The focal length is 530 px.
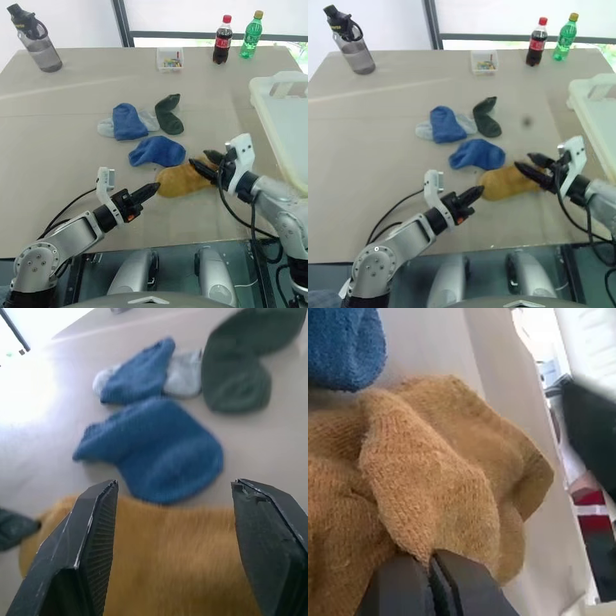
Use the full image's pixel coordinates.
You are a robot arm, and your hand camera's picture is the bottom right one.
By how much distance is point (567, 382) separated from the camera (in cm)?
21.1

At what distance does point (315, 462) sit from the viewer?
0.390ft

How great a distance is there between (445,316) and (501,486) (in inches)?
6.18

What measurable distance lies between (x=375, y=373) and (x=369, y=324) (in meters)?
0.017

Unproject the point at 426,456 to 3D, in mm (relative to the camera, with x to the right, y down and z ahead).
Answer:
(-7, -1, 110)

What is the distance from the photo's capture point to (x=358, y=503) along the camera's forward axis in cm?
11.1

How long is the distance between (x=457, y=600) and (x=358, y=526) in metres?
0.040

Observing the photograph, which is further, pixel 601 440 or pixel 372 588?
pixel 601 440

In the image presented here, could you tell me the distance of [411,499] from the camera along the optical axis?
0.100m

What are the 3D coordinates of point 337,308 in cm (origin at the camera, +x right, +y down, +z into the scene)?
(-3.7, -4.5, 15.6)

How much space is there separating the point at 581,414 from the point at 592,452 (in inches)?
0.56

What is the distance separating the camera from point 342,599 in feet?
0.345

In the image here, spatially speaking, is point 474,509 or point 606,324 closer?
point 474,509

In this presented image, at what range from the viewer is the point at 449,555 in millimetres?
92

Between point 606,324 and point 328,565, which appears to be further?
point 606,324

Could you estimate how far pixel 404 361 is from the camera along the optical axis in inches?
9.41

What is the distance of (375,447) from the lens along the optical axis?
0.110 m
